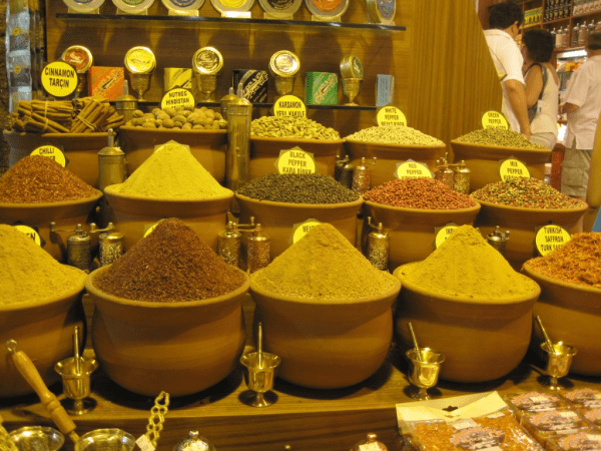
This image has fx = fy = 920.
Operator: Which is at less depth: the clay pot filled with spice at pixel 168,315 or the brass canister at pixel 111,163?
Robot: Closer: the clay pot filled with spice
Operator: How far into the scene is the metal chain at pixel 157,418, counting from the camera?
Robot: It's about 1.73 metres away.
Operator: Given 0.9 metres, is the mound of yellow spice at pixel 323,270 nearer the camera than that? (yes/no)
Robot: no
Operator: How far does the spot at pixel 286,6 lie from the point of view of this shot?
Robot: Approximately 3.09 metres.
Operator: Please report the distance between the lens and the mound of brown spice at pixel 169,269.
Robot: Approximately 1.73 metres.
